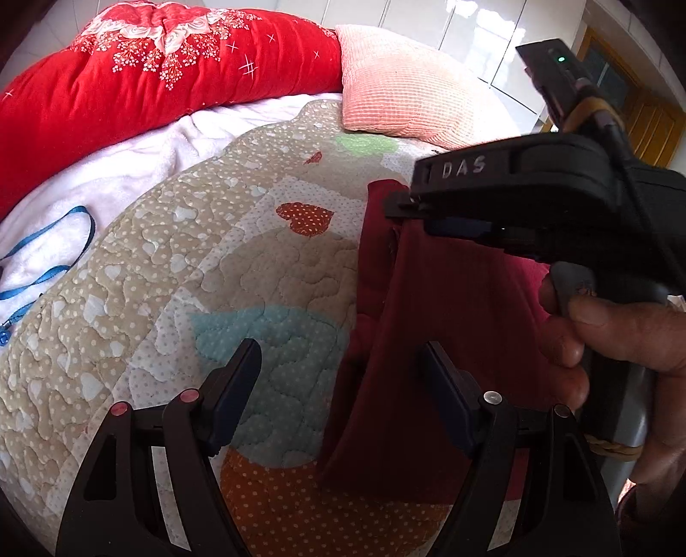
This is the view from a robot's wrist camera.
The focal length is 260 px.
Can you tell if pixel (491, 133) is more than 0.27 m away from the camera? Yes
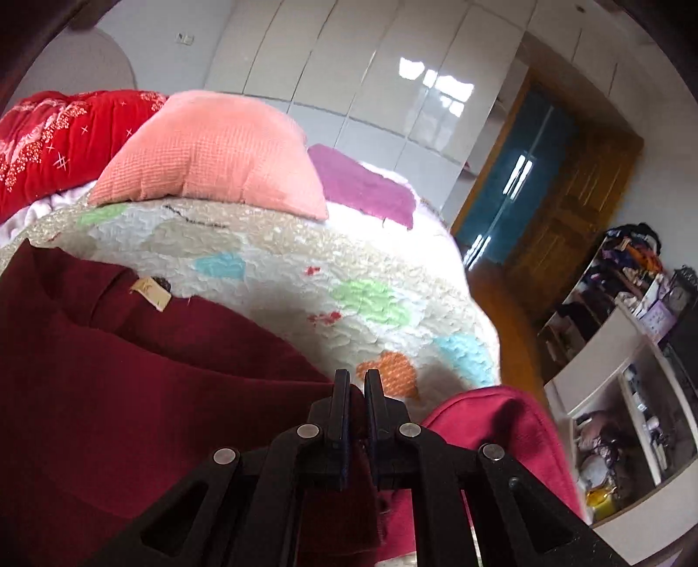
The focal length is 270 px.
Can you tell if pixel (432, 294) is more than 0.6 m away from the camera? No
